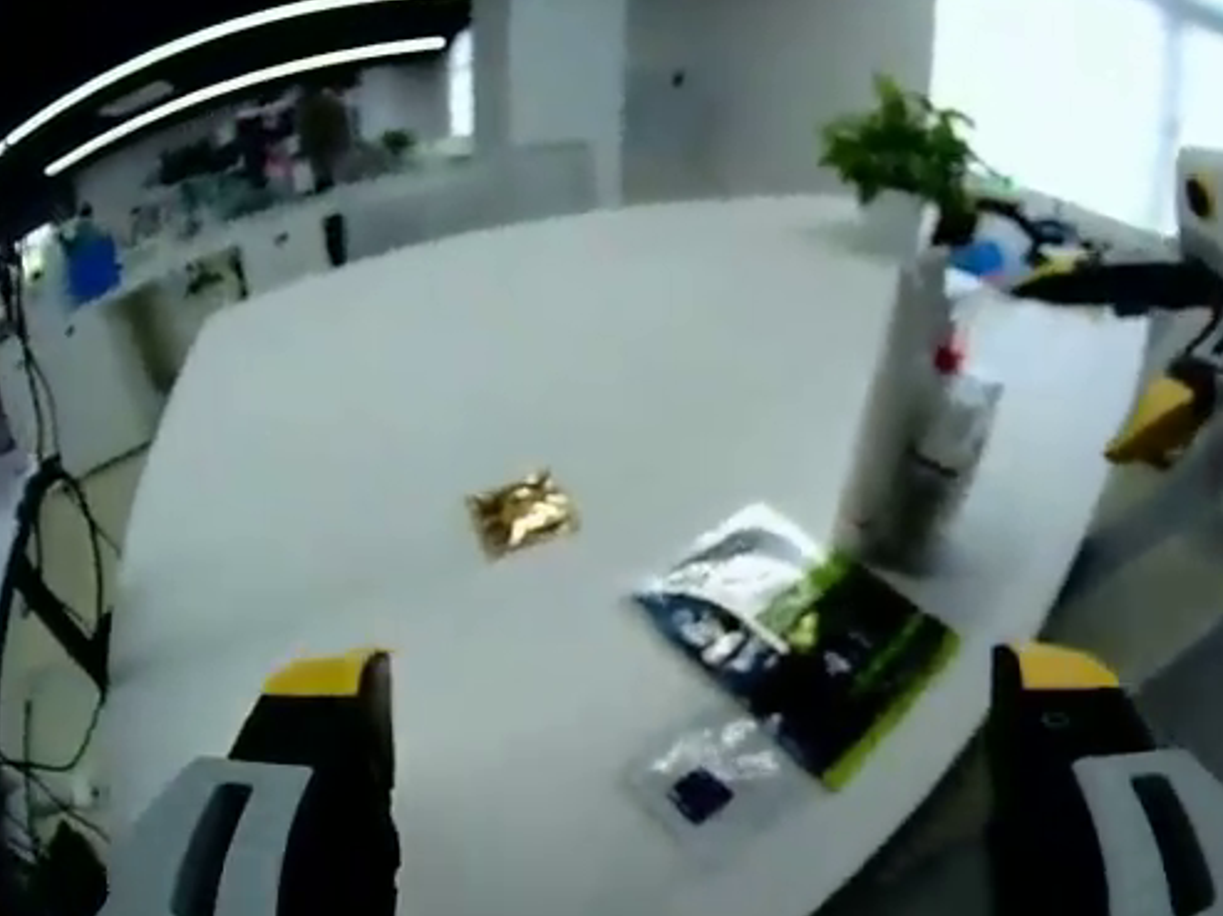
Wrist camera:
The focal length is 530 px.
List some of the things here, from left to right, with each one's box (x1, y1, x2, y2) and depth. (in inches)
gold foil packet: [466, 469, 578, 559]; 13.2 in
clear plastic packet: [625, 710, 826, 866]; 7.5 in
green potted plant: [821, 74, 977, 246]; 34.7 in

